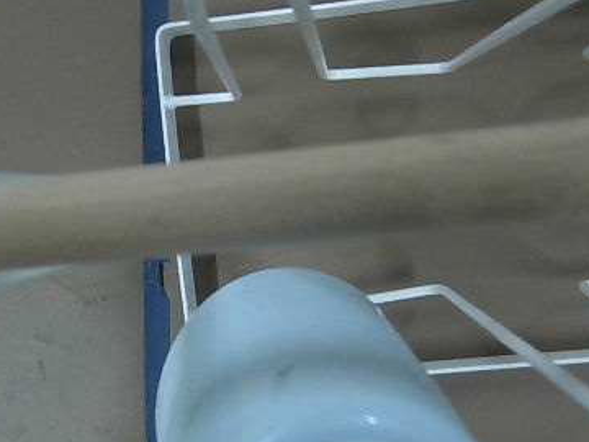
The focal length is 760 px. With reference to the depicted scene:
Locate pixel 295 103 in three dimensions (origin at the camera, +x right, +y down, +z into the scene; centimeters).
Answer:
(0.0, -4.2, 27.5)

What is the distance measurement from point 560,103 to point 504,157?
0.614ft

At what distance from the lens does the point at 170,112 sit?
276mm

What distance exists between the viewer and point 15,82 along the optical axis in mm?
287

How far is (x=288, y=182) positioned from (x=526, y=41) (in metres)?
0.20

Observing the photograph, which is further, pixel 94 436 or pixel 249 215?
pixel 94 436

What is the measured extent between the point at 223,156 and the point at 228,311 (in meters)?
0.12

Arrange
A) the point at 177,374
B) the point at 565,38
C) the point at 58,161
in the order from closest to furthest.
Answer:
the point at 177,374
the point at 565,38
the point at 58,161

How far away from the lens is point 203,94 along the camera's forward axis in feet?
0.90

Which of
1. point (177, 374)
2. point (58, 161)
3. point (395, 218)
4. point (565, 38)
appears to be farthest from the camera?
point (58, 161)

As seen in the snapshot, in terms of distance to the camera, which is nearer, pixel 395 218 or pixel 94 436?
pixel 395 218

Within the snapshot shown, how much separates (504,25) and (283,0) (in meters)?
0.08

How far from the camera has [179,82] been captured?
0.28m

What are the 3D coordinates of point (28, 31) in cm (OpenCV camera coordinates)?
(-10.0, -7.1, 28.6)

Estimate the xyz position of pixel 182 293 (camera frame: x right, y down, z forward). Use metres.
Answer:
(-0.040, 0.026, 0.272)

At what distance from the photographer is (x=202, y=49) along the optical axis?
27.8 cm

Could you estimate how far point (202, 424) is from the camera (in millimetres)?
134

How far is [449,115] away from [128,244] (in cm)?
19.0

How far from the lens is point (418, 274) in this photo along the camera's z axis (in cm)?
27.3

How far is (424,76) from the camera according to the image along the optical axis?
0.27m

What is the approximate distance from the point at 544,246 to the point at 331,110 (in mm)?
88

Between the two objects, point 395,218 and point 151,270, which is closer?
point 395,218

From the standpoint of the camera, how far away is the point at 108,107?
11.17 inches
